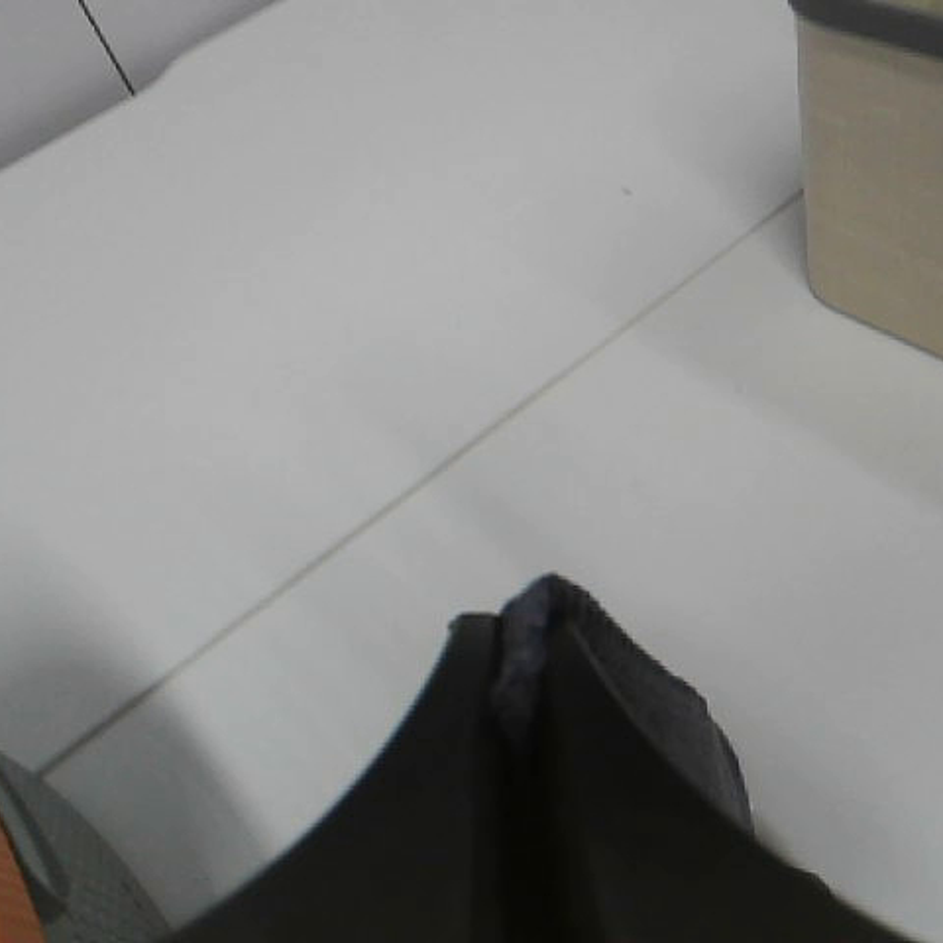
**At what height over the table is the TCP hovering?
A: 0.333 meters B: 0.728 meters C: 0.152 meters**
A

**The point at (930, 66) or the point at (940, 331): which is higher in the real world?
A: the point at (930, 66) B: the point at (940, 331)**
A

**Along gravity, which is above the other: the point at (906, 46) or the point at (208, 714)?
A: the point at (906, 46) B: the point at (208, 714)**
A

